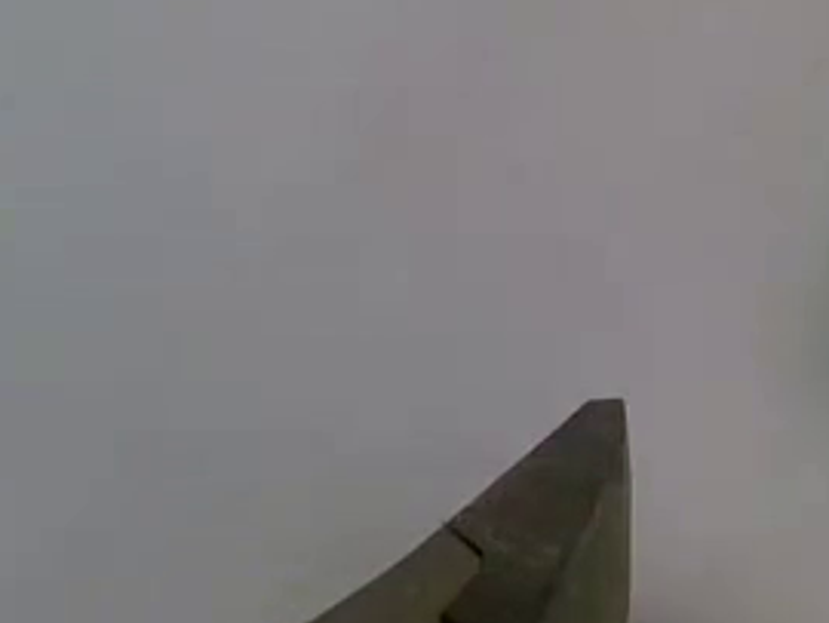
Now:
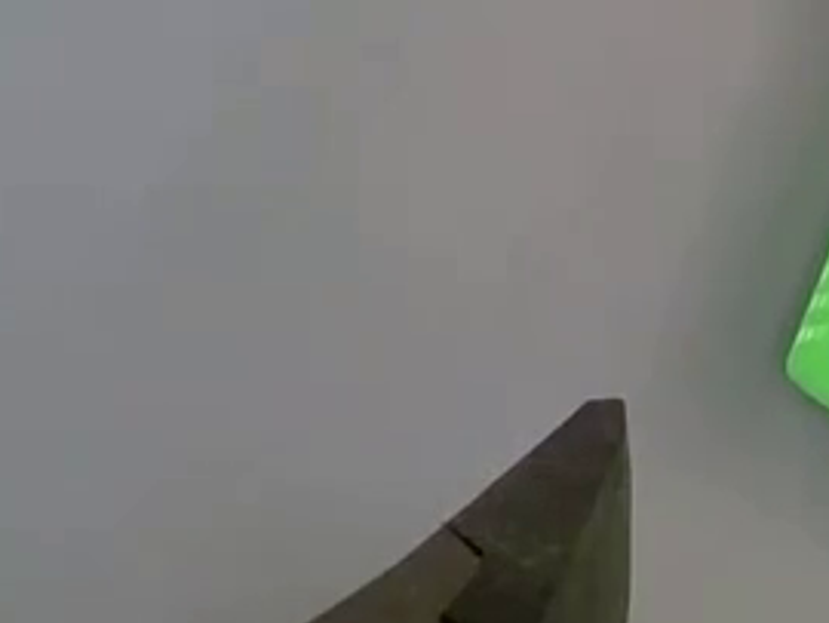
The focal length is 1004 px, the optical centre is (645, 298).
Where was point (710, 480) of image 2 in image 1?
out of view
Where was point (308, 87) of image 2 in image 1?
[486, 21]
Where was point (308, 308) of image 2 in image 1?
[472, 240]
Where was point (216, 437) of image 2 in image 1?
[378, 360]
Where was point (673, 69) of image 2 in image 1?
out of view
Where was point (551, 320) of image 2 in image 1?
[705, 269]
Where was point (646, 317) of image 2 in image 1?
[798, 273]
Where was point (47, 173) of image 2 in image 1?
[235, 91]
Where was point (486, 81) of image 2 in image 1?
[658, 25]
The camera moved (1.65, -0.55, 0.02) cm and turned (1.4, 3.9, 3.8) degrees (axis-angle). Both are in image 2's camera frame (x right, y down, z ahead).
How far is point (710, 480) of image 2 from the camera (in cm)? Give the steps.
Match in image 1: out of view, so can't triangulate
Estimated depth ~ 20.6 cm
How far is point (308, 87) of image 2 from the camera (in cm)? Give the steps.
Match in image 1: (486, 21)
Lens distortion: small
Without the rotation = (486, 21) rotated by (-1.4, -3.9, -3.8) degrees = (399, 57)
Shift in x = 399 - 308 = 91 px
Pixels from centre = 399 - 645 = -246 px
Depth = (focal length * move right - pixels from centre * move ahead) / shift = (1004 * 1.65 - (-246) * 0.02) / 91 = (1656.6 - (-4.92)) / 91 = 1661.52 / 91 = 18.3 cm
